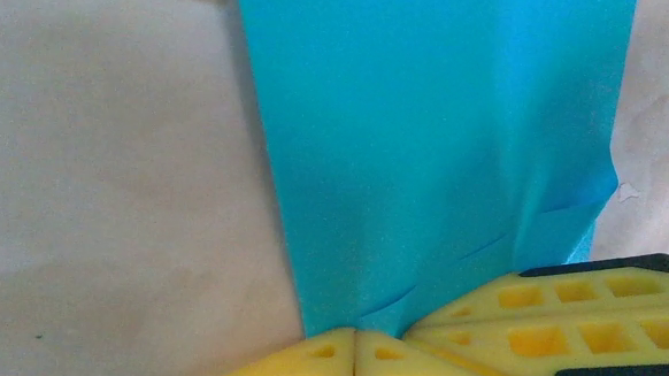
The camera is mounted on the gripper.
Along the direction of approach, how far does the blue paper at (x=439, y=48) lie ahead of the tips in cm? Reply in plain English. Around 1.1 centimetres to go.
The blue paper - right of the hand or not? yes
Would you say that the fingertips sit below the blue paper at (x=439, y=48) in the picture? Yes.
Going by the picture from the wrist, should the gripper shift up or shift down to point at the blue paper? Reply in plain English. Go up to aim at the blue paper.
